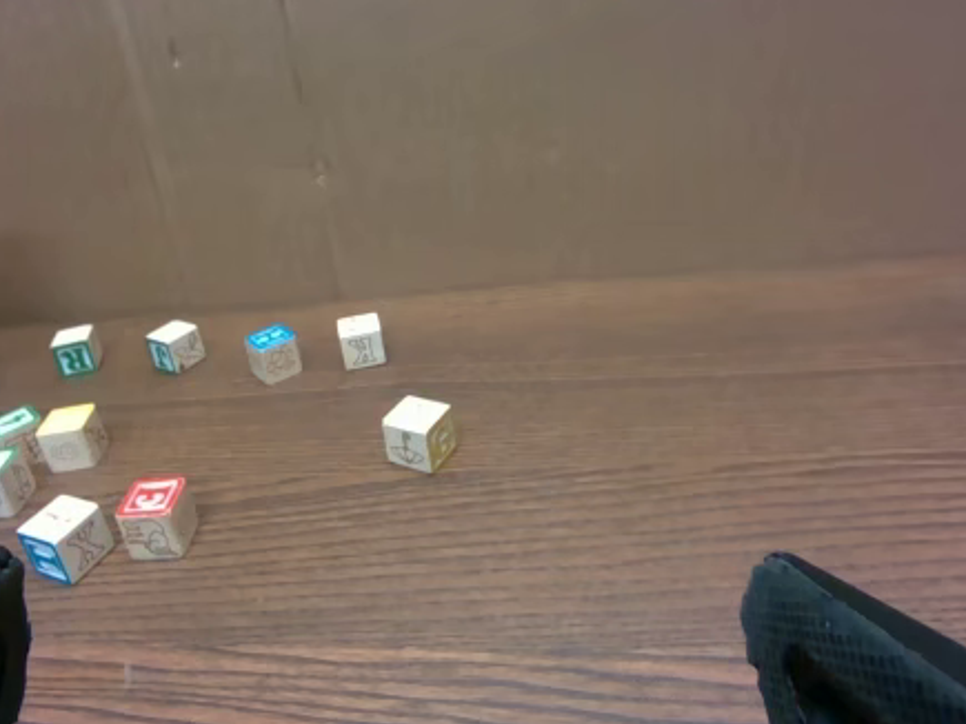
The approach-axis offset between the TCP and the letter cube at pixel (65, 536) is 21cm.
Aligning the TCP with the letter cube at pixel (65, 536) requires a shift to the left.
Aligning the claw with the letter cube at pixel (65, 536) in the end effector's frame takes 17cm to the left and 18cm down.
